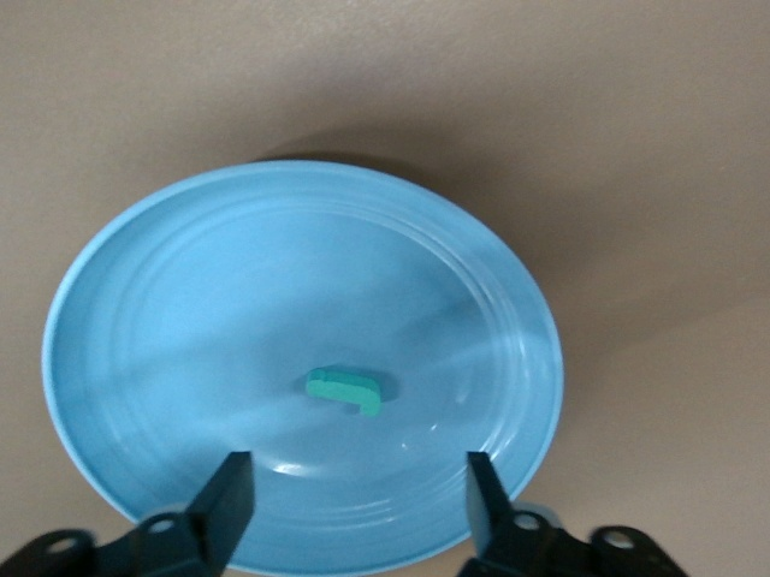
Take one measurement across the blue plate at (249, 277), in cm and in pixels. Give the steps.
True span ~ 19.0 cm
Opposite edges: (43, 368), (562, 368)
Apparent span = 562 - 43 = 519 px
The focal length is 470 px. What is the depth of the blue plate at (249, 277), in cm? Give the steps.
Depth = focal length * true span / apparent span = 470 * 19.0 / 519 = 17.2 cm
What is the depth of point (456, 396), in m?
0.202
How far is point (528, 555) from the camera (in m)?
0.097
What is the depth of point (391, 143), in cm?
16.4
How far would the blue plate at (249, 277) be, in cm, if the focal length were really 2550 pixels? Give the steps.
Depth = focal length * true span / apparent span = 2550 * 19.0 / 519 = 93.4 cm
